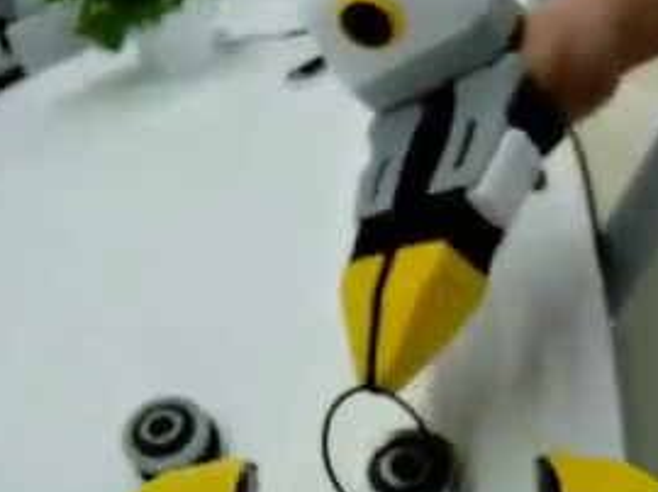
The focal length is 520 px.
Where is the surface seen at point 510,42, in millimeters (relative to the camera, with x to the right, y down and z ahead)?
(73, -83, 191)

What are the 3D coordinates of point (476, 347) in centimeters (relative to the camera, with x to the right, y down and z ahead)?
(7.3, 5.1, 24.9)

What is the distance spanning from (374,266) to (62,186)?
43.4 cm

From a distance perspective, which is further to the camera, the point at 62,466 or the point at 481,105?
the point at 62,466

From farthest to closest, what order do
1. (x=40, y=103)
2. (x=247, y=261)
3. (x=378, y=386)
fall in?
(x=40, y=103) > (x=247, y=261) > (x=378, y=386)

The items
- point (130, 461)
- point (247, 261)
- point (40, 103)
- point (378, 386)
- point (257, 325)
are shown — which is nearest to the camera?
point (378, 386)

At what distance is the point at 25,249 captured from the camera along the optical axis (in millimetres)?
394

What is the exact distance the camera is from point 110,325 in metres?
0.300

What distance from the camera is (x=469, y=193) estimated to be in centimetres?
16.5

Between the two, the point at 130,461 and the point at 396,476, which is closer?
the point at 396,476

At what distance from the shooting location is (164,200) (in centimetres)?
42.6

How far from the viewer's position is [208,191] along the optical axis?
427 millimetres

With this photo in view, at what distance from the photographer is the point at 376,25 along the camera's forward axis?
18.9 centimetres

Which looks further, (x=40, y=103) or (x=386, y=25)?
(x=40, y=103)

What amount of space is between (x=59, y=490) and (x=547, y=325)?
0.852 ft

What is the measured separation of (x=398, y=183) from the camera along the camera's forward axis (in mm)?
203

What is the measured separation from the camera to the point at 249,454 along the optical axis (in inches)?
8.51

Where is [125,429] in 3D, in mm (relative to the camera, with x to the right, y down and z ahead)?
(-93, 83, 211)

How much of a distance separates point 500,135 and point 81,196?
0.420 metres

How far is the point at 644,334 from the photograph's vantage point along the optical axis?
0.254 m

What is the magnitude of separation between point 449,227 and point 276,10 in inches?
47.25

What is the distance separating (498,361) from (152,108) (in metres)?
0.583

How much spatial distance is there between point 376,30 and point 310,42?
0.714m
